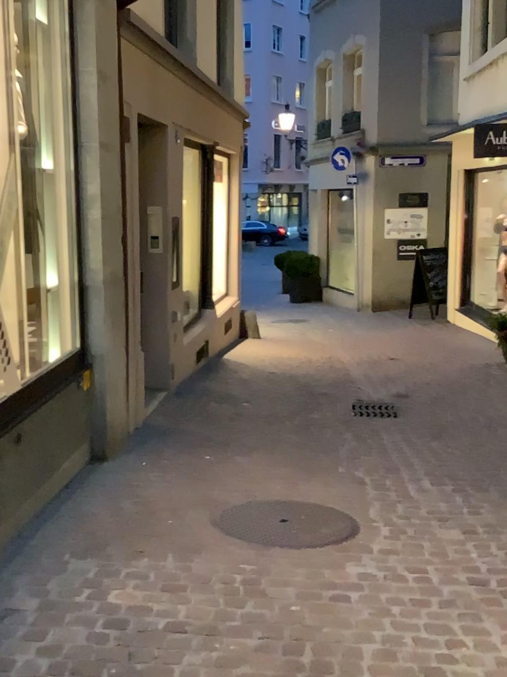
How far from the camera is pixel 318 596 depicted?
10.8ft

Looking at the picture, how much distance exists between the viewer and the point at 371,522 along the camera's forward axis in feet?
13.7

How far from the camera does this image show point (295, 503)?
4.46 meters

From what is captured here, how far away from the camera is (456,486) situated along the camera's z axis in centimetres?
482

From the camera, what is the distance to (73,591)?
3.23m

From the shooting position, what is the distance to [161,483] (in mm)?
4786

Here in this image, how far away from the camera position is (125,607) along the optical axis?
3119 mm

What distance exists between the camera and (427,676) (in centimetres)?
273
